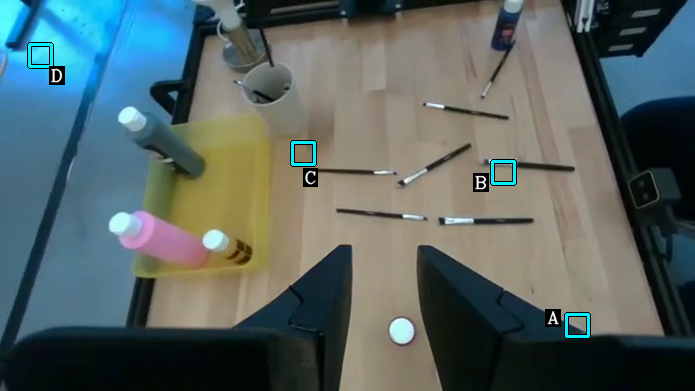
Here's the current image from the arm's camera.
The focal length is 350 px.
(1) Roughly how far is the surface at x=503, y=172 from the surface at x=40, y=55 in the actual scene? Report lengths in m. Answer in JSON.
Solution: {"result_m": 2.834}
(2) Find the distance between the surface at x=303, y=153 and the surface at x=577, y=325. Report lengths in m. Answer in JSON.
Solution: {"result_m": 0.472}
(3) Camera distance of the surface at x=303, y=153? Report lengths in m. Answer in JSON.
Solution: {"result_m": 0.607}
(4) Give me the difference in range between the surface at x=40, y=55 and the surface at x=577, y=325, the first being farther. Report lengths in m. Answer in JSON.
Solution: {"result_m": 1.715}
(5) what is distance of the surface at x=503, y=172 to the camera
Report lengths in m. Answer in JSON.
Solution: {"result_m": 0.541}
